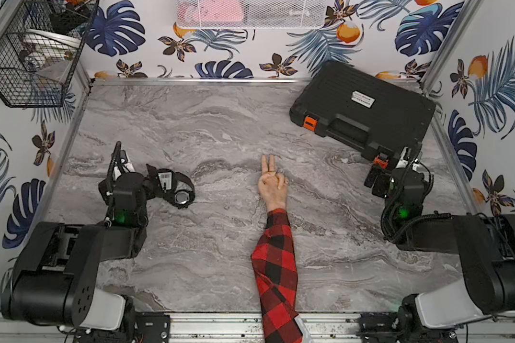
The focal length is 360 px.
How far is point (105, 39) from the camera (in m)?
1.155
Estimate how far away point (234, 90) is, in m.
1.224
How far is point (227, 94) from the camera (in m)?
1.219
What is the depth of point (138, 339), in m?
0.751
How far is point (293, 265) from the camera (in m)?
0.818
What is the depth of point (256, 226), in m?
0.917
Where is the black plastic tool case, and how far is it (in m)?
(382, 118), 1.059 m
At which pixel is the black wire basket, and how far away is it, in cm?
(26, 55), 85.4 cm
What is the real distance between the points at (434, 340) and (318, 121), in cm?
58.0
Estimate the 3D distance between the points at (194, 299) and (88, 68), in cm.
84.6
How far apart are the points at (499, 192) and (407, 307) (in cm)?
45.7
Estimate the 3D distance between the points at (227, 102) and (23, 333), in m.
0.795
